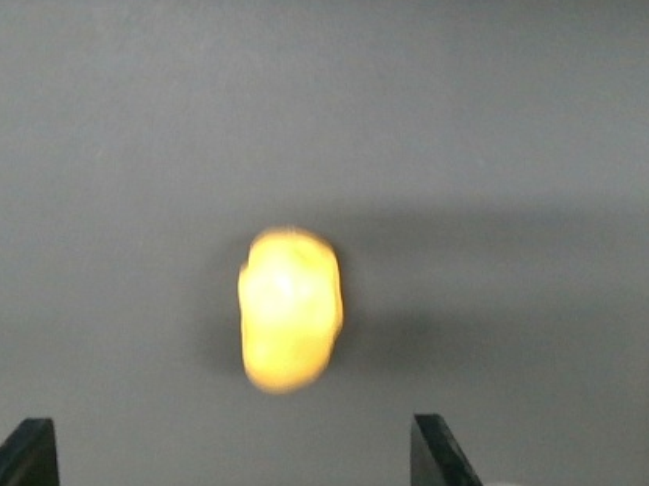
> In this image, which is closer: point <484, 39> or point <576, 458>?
point <484, 39>
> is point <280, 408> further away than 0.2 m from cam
Yes.
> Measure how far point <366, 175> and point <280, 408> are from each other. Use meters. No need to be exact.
0.16
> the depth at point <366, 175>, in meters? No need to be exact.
0.38
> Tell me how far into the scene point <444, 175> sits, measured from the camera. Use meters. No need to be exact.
0.38
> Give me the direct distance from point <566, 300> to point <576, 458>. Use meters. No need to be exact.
0.11
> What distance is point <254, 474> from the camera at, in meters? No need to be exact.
0.41
